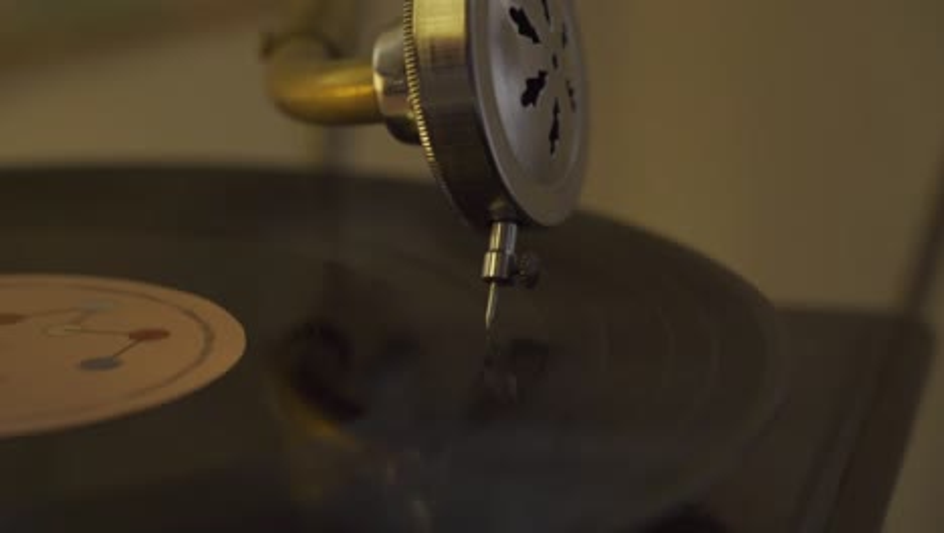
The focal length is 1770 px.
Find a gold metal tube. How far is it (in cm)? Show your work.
Pixel: (321, 85)
Opposite edges: (269, 61), (382, 116)
Size in pixels = sqrt((382 - 269)^2 + (116 - 61)^2) = 126 px
Physical size ≈ 3.6 cm
Distance = focal length * physical size / size in pixels = 1770 * 3.6 / 126 = 50.6 cm
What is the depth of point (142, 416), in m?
0.399
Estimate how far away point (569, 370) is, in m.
0.428
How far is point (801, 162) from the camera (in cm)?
60.3
